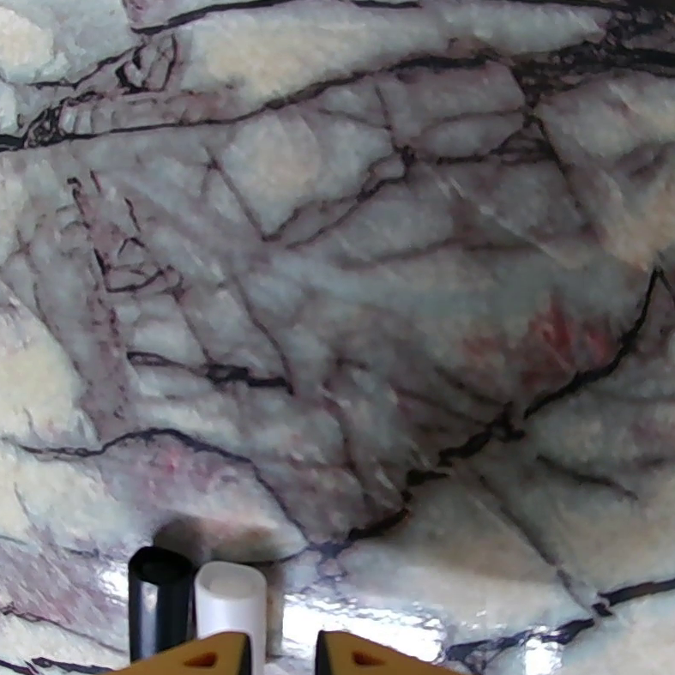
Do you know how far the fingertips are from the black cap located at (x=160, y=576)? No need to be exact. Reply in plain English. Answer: Measured from the fingertips, the black cap located at (x=160, y=576) is 4 cm away.
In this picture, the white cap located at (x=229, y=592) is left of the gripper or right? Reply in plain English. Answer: To reach the white cap located at (x=229, y=592), the hand has to go left.
